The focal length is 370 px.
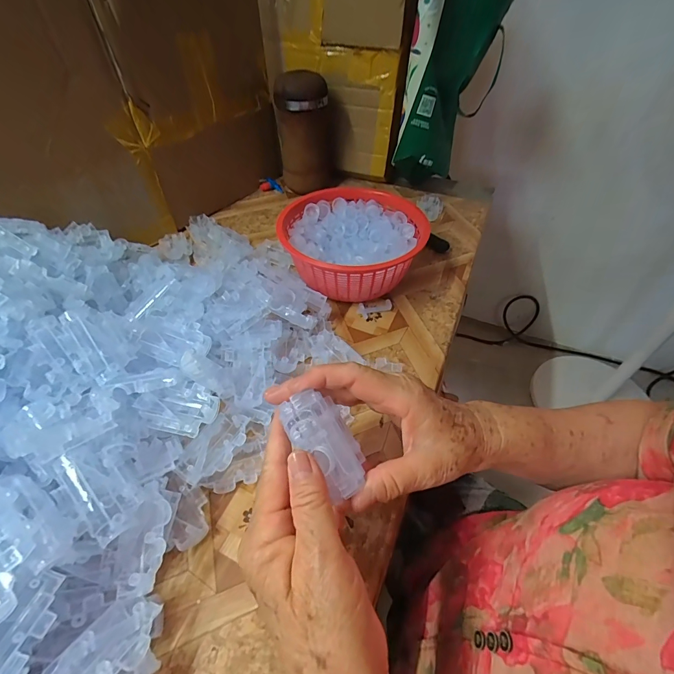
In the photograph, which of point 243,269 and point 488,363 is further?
point 488,363

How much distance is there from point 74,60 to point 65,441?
422 millimetres

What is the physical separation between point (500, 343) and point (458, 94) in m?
0.99

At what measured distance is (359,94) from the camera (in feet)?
2.24

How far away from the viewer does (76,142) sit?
44.6 centimetres

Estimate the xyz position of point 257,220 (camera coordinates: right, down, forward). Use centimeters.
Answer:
(-14.0, -20.6, 64.6)

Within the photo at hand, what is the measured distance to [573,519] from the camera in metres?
0.25

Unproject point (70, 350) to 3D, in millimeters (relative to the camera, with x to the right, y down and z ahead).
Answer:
(-223, 12, 306)

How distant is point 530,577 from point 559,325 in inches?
56.35

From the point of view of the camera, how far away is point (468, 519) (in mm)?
435

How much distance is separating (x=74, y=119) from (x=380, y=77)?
486mm

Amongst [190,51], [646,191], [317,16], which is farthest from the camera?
[646,191]

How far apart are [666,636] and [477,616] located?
13.0 centimetres

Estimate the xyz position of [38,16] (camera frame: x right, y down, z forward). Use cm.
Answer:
(-30.0, -32.2, 36.9)

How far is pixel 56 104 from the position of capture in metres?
0.41

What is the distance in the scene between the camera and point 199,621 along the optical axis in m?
0.26

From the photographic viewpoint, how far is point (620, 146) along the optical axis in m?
0.91

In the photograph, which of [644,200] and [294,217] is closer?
[294,217]

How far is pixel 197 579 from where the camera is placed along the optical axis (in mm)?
273

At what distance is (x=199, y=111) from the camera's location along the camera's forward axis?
55.7cm

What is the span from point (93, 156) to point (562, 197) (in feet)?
3.77

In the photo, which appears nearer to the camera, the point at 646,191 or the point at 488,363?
the point at 646,191

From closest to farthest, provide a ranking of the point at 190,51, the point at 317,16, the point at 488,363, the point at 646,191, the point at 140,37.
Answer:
the point at 140,37, the point at 190,51, the point at 317,16, the point at 646,191, the point at 488,363
